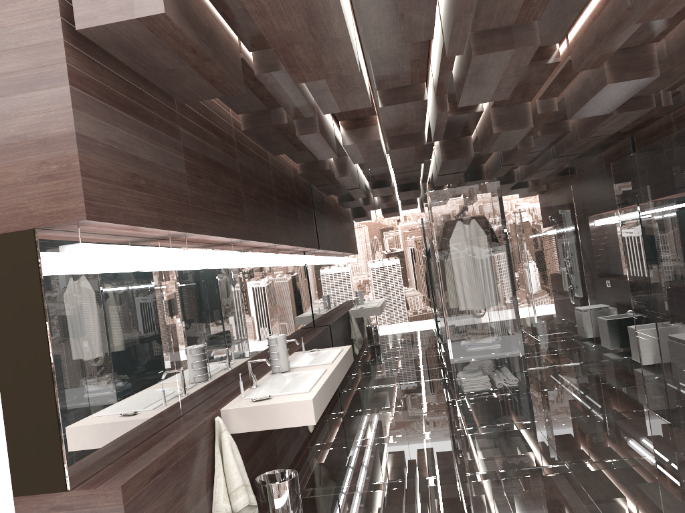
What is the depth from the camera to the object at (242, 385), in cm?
333.2
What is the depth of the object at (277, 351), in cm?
403.5
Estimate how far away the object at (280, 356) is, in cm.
404.2
